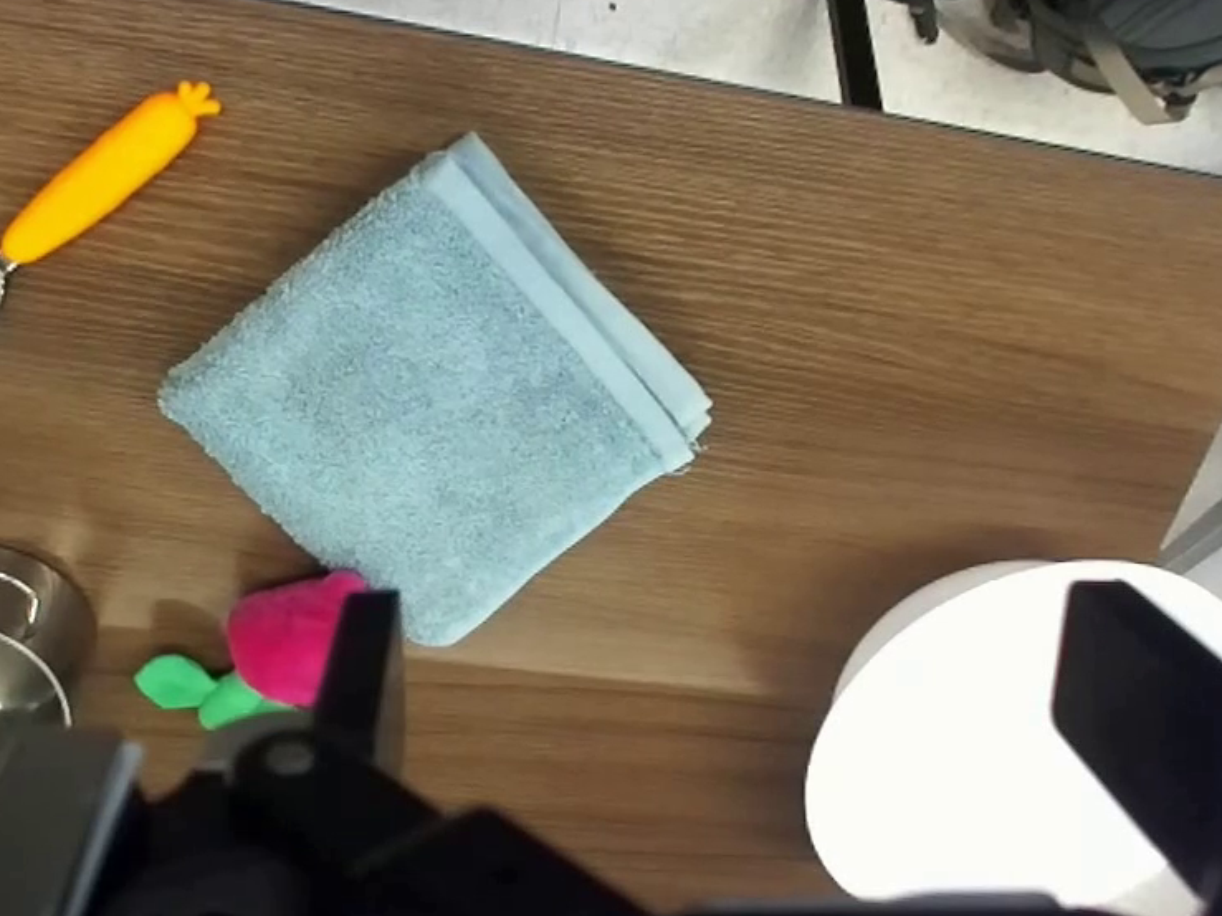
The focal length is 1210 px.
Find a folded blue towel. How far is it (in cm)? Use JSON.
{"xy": [437, 389], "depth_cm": 49.1}
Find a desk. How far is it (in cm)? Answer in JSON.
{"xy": [958, 323], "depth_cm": 52.1}
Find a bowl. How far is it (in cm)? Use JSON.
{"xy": [940, 768], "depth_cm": 60.0}
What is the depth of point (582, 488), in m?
0.521
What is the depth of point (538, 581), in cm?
56.1
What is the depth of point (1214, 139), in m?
1.312
